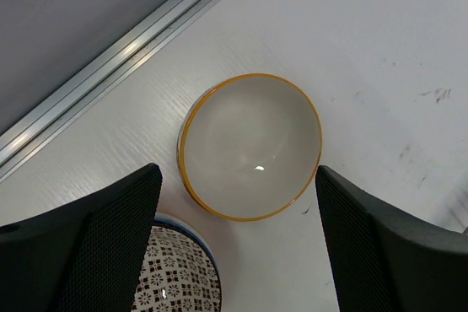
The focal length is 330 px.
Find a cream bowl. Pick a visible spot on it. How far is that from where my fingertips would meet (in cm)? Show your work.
Where the fingertips would meet: at (236, 171), depth: about 14.9 cm
Cream bowl: at (250, 138), depth: about 28.6 cm
Forward = object depth - fingertip depth = 28.6 - 14.9 = 13.7 cm
Right of the fingertips: about 0.6 cm
Down from the fingertips: about -1.2 cm
Distance = sqrt(forward^2 + right^2 + down^2) = sqrt(13.7^2 + 0.6^2 + (-1.2)^2) = 13.8 cm
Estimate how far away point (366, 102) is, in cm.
36.6
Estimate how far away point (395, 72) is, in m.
0.38
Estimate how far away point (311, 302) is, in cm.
33.6
